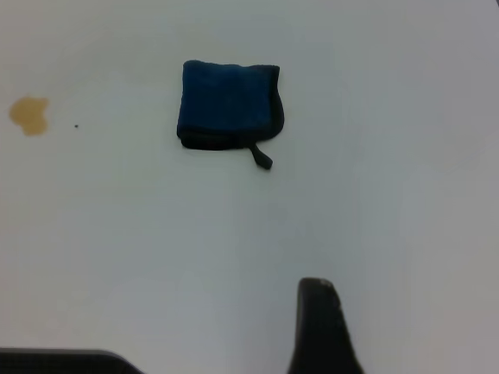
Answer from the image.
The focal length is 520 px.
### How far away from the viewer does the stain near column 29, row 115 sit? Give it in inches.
23.6 in

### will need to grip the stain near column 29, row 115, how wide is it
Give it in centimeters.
4.1 cm

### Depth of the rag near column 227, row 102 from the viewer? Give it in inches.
23.1 in

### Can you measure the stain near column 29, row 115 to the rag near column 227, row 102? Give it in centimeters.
22.4 cm

